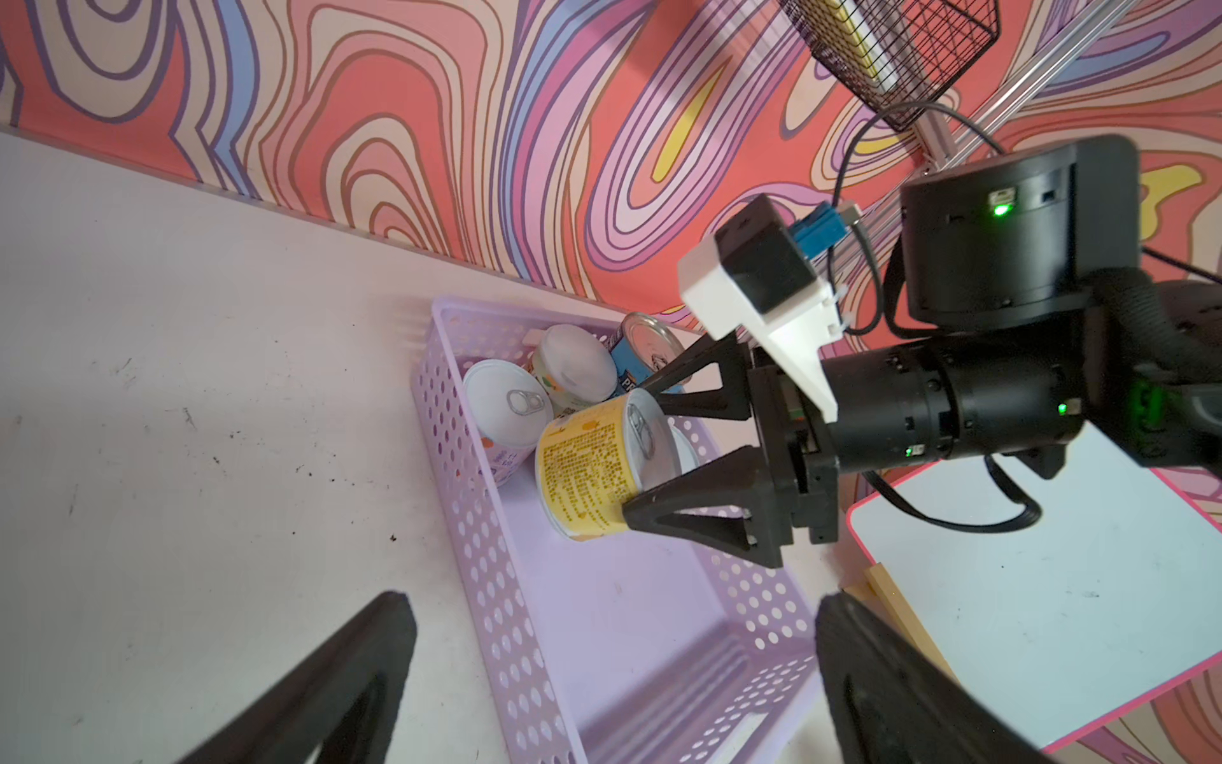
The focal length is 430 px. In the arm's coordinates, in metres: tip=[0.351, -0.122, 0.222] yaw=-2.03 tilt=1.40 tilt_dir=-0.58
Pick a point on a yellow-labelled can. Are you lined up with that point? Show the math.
Yellow-labelled can: at (581, 463)
Spot straight below the gripper: below the image
Offset right in the image ≈ 0.036 m
Offset up in the image ≈ 0.116 m
Image right, in the arm's axes = (cos(yaw), sin(yaw)) = (cos(-2.03), sin(-2.03)) = (-0.443, -0.896)
Image up, in the arm's axes = (-sin(yaw), cos(yaw)) = (0.896, -0.443)
Move = offset right × image right + offset up × image up = 0.036 × (-0.443, -0.896) + 0.116 × (0.896, -0.443) = (0.088, -0.084) m
Target = tip + move = (0.351, -0.122) + (0.088, -0.084) = (0.439, -0.206) m
Length of the move = √(0.088² + (-0.084)²) = 0.122 m
Lined up (within 0.02 m)? 0.122 ≥ 0.02, so no
